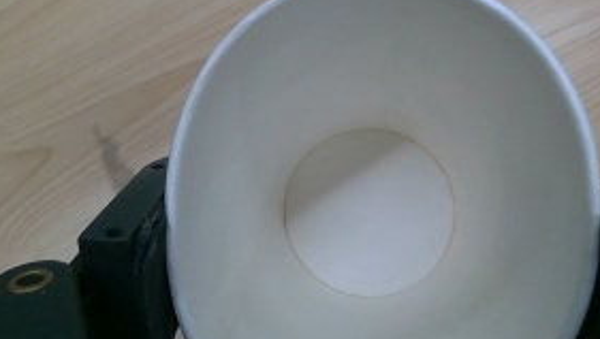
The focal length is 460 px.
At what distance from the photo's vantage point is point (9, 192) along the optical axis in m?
0.175

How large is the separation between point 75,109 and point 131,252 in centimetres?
13.5

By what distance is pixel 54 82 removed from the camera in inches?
7.38

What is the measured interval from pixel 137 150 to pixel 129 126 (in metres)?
0.011

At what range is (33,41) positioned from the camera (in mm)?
193

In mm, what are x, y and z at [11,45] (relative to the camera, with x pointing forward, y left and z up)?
(192, 120, 51)

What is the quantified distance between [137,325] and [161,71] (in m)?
0.135

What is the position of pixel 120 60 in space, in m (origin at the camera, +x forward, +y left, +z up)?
(0.189, 0.073, 0.044)

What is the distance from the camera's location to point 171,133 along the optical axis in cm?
17.9

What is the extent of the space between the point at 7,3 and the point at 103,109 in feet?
0.226

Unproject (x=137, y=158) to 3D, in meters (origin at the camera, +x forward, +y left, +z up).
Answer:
(0.177, 0.062, 0.004)

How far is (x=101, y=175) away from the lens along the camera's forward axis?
0.577 feet

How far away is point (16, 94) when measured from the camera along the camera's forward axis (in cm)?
18.6

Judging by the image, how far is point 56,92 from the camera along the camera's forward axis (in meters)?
0.186

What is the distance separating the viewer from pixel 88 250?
0.229 ft

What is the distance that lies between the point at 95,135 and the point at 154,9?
0.059 m

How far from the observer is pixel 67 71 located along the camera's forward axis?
188 mm

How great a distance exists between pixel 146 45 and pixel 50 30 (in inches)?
1.66
